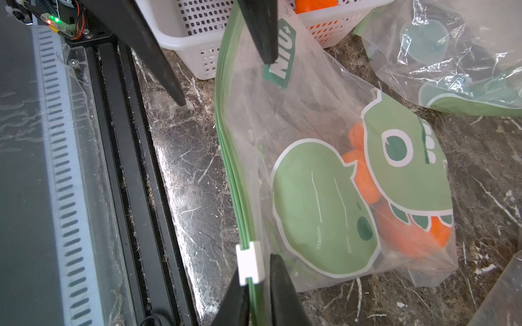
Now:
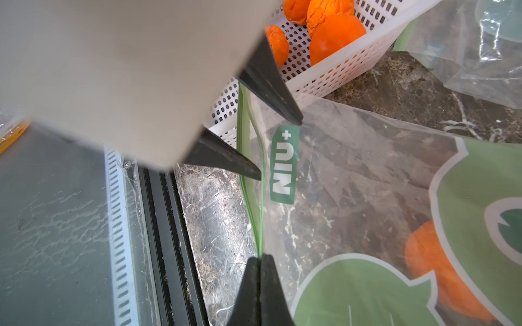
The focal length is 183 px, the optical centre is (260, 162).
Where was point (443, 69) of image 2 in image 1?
[378, 60]
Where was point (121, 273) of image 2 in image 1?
[63, 176]
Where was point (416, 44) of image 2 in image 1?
[367, 35]
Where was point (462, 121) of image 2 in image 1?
hidden
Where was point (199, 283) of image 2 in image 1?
[164, 190]
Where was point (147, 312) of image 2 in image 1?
[100, 213]
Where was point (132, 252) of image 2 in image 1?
[80, 156]
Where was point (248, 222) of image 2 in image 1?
[219, 142]
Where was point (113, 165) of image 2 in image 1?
[50, 59]
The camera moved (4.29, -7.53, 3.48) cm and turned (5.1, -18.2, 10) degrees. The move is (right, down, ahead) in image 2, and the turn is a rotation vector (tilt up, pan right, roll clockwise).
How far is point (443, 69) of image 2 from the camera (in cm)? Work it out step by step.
Same point in image 1: (378, 60)
Lens distortion: small, but non-square pixels can throw off triangulation
Depth ≈ 22.9 cm
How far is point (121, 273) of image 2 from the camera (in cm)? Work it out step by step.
Same point in image 1: (63, 176)
Lens distortion: small, but non-square pixels can throw off triangulation
Depth ≈ 27.3 cm
